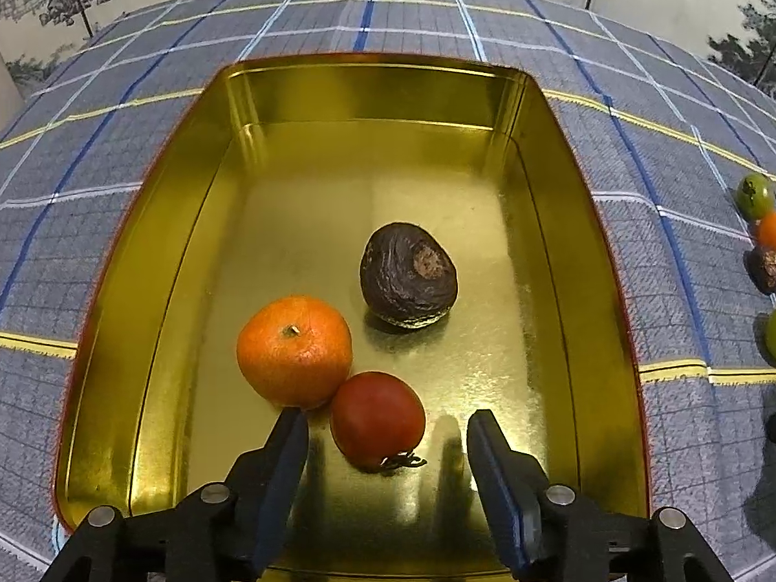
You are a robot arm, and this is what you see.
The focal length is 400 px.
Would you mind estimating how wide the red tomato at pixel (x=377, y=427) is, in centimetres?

approx. 3.0 cm

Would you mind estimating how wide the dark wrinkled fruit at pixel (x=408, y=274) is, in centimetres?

approx. 3.8 cm

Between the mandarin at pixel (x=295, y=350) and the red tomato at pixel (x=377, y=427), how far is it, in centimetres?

approx. 3.5 cm

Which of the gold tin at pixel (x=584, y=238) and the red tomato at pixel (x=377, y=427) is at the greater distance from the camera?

the gold tin

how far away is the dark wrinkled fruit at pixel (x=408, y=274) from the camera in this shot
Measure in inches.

approx. 5.5 in

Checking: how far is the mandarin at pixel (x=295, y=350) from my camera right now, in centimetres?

approx. 12.3 cm

